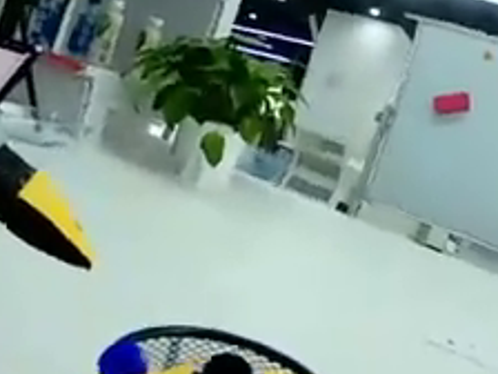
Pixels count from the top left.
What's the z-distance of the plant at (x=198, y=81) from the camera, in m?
Close to 0.935 m.
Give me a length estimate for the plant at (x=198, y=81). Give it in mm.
It's 376 mm long.
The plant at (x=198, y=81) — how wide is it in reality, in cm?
Around 17.3 cm, I'd say.
